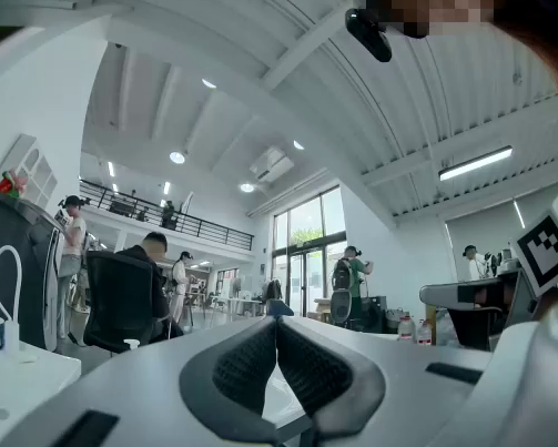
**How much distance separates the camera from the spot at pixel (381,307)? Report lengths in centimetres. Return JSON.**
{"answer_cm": 283.4}

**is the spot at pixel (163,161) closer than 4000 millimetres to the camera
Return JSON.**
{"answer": false}

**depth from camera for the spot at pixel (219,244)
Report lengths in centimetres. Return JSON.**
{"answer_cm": 697.1}

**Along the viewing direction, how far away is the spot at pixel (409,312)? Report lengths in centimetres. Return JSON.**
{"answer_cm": 297.8}

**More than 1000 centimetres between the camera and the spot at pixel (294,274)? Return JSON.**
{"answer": false}

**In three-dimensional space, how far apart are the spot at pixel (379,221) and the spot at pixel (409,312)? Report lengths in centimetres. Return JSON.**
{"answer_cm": 242.1}

